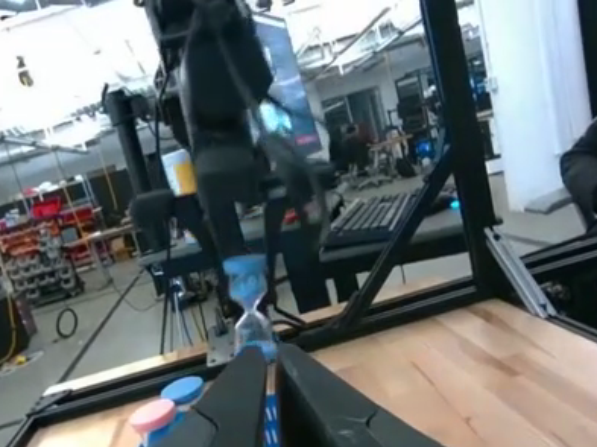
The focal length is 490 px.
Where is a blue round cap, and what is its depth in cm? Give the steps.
Pixel: (183, 389)
Edges: (163, 398), (202, 385)
Size in the image = √((202 - 163)² + (398 - 385)²) = 41 px
Actual size ≈ 4.0 cm
Depth = focal length × actual size / size in the image = 490 × 4.0 / 41 = 47.8 cm
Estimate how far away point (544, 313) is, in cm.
62.6
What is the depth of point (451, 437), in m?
0.455
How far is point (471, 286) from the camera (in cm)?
76.1
